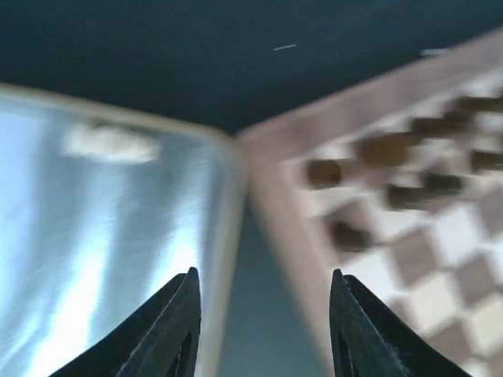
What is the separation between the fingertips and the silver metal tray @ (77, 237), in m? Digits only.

0.131

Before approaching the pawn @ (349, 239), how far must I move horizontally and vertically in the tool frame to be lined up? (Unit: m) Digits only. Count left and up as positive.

-0.042, -0.041

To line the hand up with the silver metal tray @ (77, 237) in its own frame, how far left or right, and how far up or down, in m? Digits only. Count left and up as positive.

0.098, -0.040

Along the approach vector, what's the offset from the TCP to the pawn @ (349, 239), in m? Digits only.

0.080

